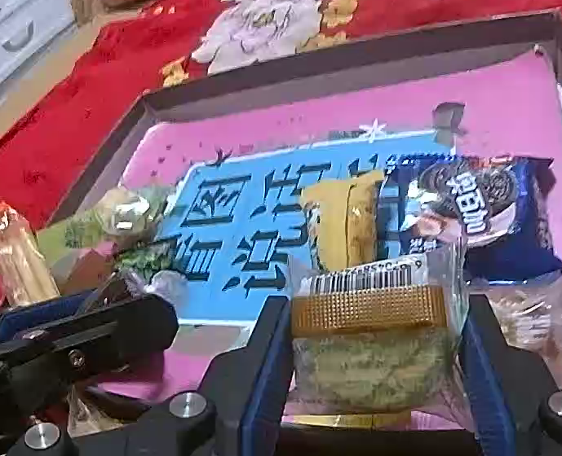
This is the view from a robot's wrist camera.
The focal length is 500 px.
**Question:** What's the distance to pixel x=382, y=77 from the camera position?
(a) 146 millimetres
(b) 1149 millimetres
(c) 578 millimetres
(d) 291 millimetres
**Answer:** d

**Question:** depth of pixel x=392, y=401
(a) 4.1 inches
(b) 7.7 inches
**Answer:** a

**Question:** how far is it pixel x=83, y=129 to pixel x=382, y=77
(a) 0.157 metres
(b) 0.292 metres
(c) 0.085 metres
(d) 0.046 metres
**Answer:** b

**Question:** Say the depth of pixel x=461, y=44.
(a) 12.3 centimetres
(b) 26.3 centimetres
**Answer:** b

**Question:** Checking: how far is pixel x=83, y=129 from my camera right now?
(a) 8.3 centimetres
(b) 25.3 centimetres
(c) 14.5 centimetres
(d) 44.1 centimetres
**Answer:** d

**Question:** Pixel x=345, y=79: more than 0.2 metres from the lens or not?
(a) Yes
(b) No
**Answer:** a

